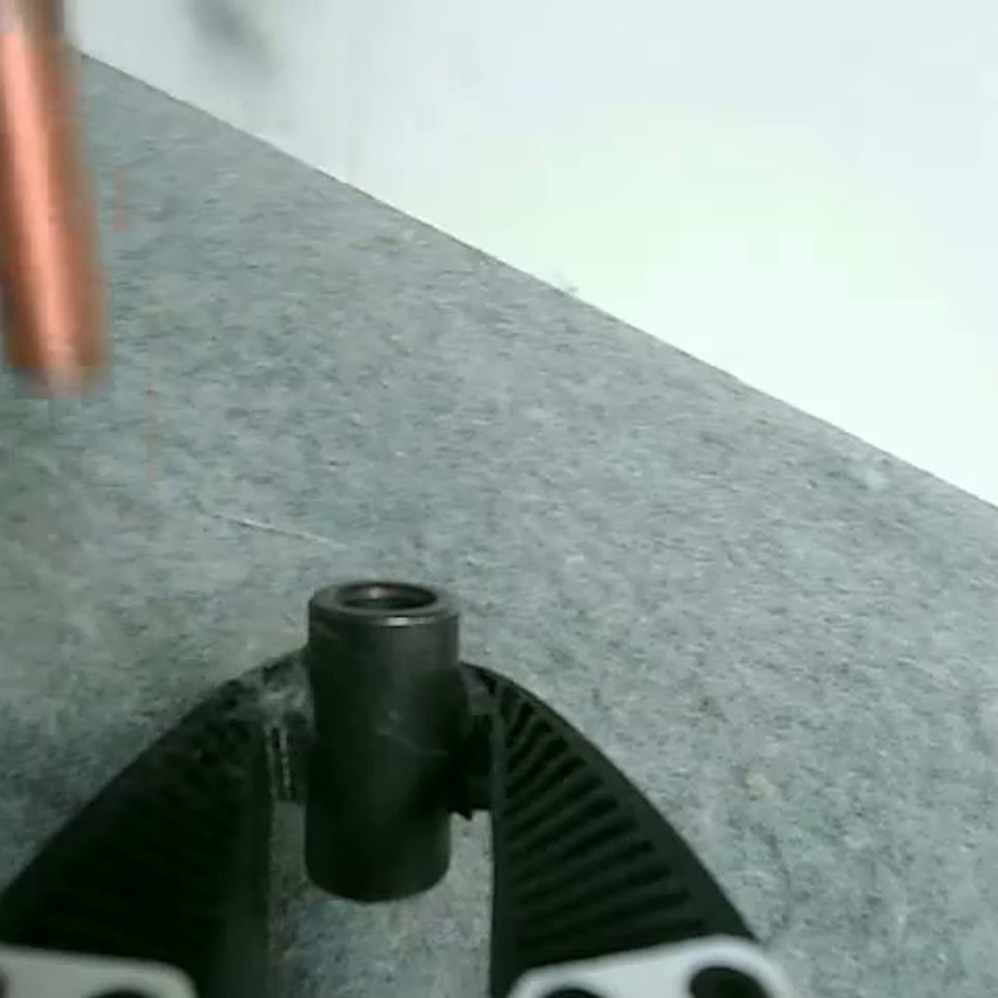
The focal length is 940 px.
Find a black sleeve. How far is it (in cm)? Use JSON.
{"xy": [377, 772], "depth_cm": 11.2}
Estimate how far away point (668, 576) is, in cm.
29.4
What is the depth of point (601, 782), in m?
0.102
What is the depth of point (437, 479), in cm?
30.0
